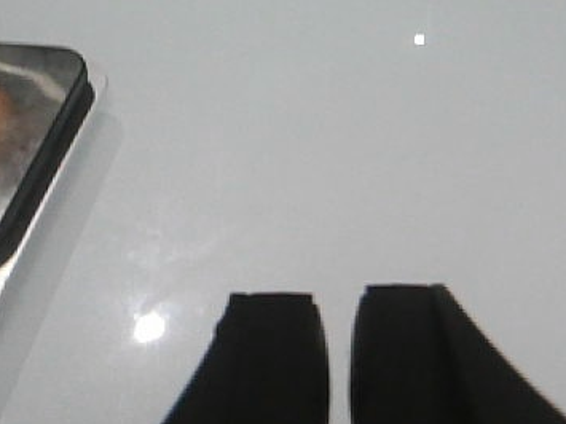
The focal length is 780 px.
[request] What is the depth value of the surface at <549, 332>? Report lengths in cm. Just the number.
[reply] 34.7
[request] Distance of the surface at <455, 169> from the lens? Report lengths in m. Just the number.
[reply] 0.411
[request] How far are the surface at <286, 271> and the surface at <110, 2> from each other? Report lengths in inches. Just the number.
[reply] 9.9
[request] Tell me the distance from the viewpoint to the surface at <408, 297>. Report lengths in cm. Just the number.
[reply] 12.4
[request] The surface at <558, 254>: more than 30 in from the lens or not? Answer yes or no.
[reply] no
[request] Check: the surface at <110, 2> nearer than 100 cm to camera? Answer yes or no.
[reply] yes
